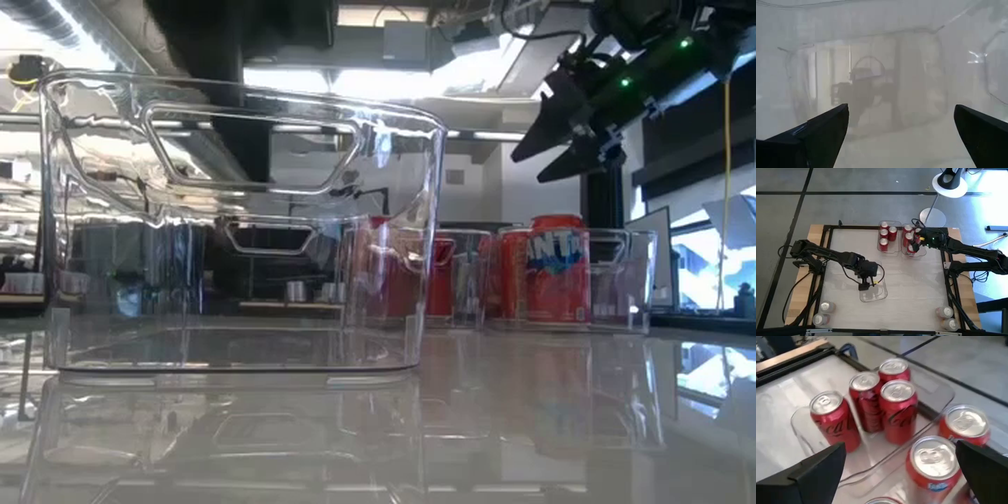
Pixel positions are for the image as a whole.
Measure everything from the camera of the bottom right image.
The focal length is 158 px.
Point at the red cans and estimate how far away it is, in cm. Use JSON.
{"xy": [897, 409], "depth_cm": 24.6}
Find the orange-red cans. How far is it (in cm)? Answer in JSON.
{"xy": [934, 459], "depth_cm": 18.1}
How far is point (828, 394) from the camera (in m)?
0.263
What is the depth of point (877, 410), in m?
0.295
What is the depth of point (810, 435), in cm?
37.7
